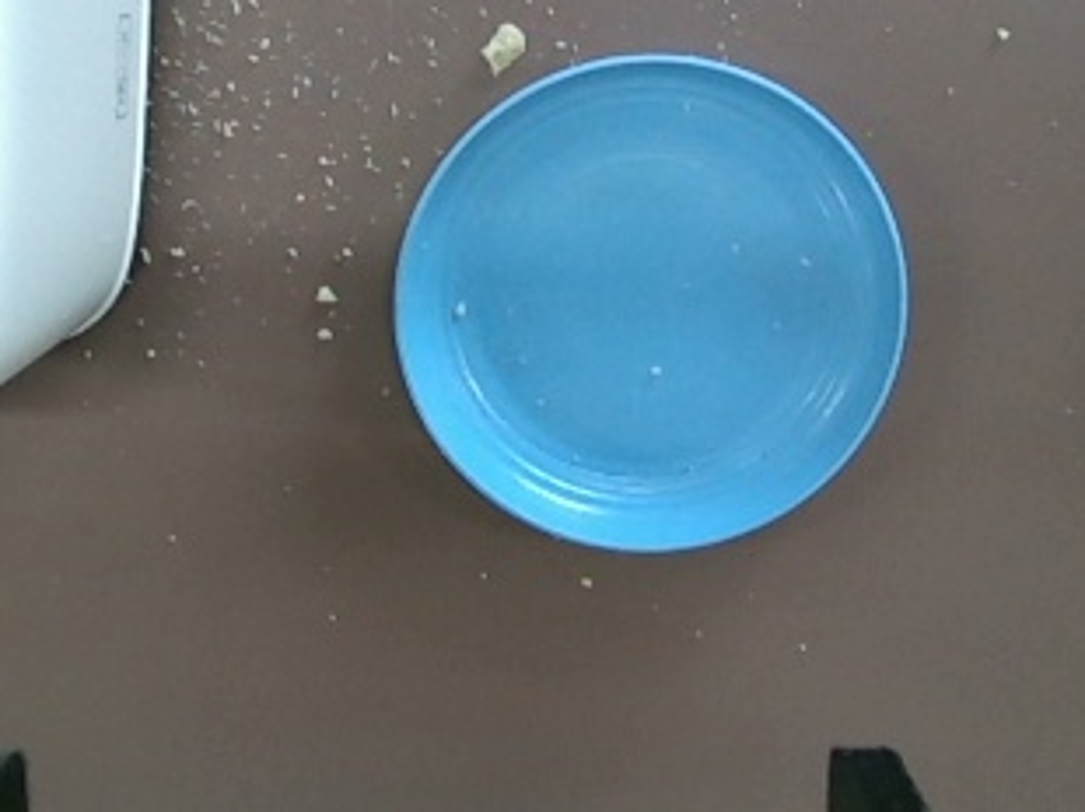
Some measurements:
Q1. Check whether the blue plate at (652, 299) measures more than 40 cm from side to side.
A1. No.

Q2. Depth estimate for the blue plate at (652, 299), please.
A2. 54.2 cm, roughly.

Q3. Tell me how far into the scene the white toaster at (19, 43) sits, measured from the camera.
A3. Close to 38.9 cm.

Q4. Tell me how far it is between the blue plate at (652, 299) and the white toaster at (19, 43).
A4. It comes to 26.1 cm.

